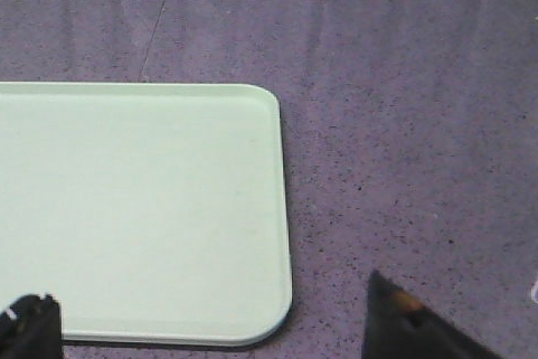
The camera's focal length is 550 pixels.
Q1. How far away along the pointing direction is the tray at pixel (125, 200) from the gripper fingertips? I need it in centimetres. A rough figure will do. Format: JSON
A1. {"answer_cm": 26}

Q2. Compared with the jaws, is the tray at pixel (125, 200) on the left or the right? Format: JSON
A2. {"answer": "left"}

